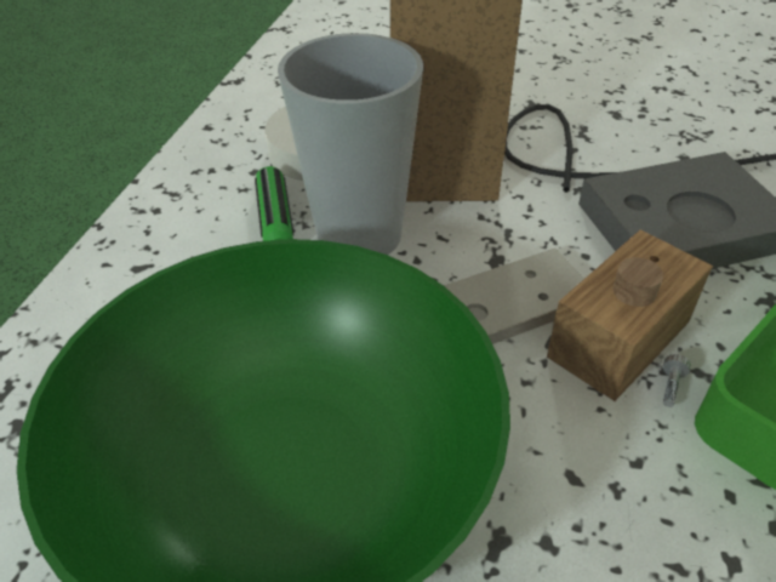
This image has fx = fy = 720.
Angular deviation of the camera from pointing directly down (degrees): 45°
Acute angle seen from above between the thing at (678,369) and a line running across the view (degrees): 65°
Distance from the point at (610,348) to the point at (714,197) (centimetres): 15 centimeters
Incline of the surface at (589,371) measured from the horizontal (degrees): 90°
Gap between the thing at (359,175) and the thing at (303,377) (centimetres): 4 centimeters
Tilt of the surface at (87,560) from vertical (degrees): 28°
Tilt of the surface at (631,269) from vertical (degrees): 90°
